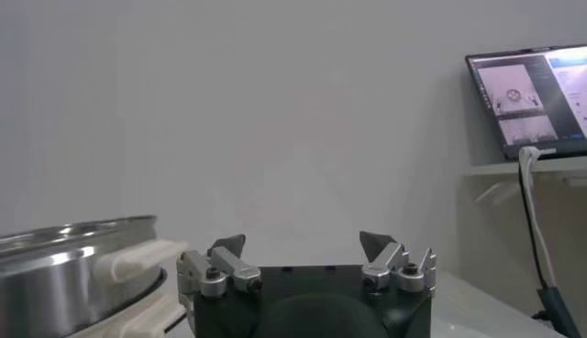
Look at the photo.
**I'm wondering how far the laptop seen at (535, 100) is from the spot at pixel (133, 66). A rough figure will do.**
Approx. 858 mm

**How far apart, point to point, are the spot at pixel (267, 204) and the spot at pixel (394, 159)? A rough figure will do.**
Approx. 295 mm

**Compute the depth of the spot at pixel (133, 66) in camera coordinates. A rough figure will do.**
Approx. 654 mm

